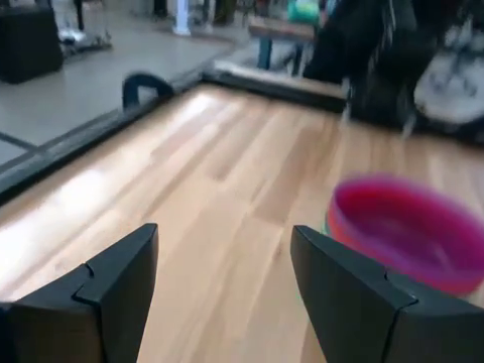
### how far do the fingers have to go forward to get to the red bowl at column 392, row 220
0.176 metres

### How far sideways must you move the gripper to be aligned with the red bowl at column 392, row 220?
0.167 metres to the right

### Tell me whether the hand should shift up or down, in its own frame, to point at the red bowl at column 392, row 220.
down

